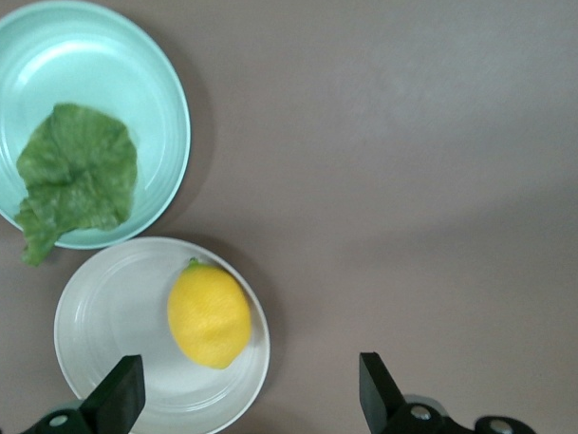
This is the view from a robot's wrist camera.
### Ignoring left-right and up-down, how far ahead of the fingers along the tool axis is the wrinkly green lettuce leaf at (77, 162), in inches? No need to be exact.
7

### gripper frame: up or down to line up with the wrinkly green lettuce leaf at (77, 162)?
up

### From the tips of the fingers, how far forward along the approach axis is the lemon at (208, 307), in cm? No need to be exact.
12

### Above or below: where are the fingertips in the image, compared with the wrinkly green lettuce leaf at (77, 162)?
below

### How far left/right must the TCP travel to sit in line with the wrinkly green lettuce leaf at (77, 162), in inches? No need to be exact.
6 to the left

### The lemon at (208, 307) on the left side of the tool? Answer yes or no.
yes

